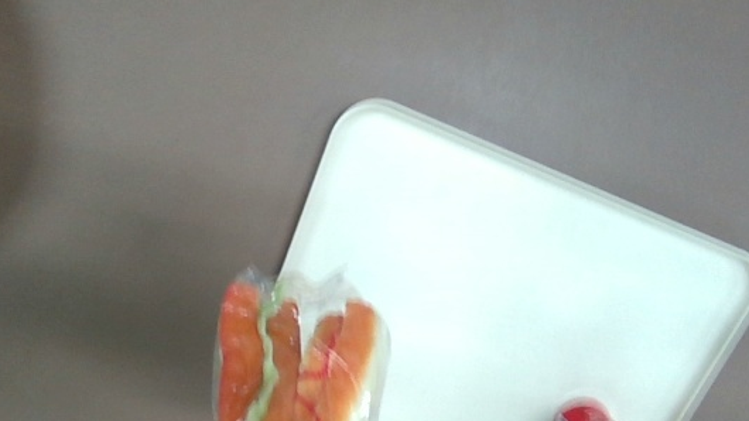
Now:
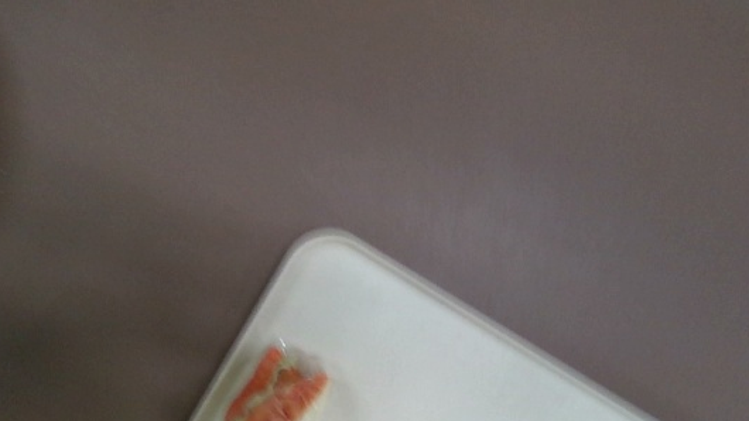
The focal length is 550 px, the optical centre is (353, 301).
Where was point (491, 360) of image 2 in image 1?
[535, 198]
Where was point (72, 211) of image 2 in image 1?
[129, 127]
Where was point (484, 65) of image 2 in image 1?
out of view
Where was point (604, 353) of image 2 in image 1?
[640, 174]
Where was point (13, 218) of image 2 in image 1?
[77, 143]
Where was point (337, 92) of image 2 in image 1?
out of view
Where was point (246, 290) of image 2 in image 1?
[301, 172]
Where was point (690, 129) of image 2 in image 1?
out of view
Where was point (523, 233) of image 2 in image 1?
[551, 70]
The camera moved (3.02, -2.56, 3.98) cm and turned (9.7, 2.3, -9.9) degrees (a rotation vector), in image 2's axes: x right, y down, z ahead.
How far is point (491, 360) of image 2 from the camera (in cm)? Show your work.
Same point in image 1: (535, 198)
Lens distortion: small
With the camera's turn undone = (535, 198) rotated by (-9.7, -2.3, 9.9) degrees = (515, 322)
Shift in y = 322 - 360 = -38 px
Pixels from centre = 322 - 301 = 21 px
Depth = (focal length · move down - pixels from centre · move ahead) / shift = (550 · (-2.56) - 21 · 3.98) / (-38) = (-1408 - 83.58) / (-38) = -1491.58 / (-38) = 39.3 cm
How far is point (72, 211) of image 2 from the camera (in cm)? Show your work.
Same point in image 1: (129, 127)
Lens distortion: small
With the camera's turn undone = (129, 127) rotated by (-9.7, -2.3, 9.9) degrees = (138, 187)
Shift in x = 138 - 72 = 66 px
Pixels from centre = 138 - 353 = -215 px
Depth = (focal length · move right - pixels from centre · move ahead) / shift = (550 · 3.02 - (-215) · 3.98) / 66 = (1661 - (-855.7)) / 66 = 2516.7 / 66 = 38.1 cm
